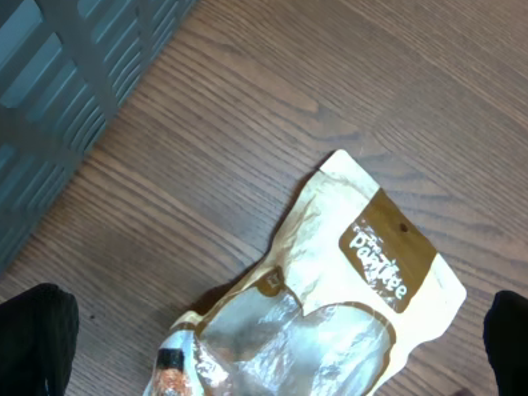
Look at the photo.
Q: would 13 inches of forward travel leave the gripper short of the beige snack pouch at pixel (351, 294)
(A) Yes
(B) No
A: (B) No
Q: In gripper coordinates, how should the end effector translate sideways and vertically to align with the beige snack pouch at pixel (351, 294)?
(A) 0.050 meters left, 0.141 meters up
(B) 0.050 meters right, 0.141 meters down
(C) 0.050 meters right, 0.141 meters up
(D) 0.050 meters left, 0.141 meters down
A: (B) 0.050 meters right, 0.141 meters down
